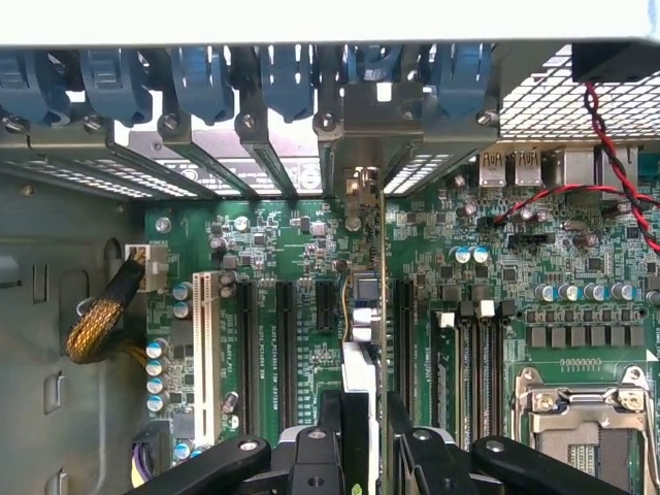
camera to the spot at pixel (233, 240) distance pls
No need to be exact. 22 cm
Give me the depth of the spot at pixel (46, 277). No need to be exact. 15 cm
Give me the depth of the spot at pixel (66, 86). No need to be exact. 10 cm
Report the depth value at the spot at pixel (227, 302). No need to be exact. 21 cm
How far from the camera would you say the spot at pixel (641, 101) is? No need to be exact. 13 cm
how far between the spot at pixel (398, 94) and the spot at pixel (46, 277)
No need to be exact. 14 cm
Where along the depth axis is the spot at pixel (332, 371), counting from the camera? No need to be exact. 22 cm
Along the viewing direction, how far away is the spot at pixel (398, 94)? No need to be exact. 10 cm
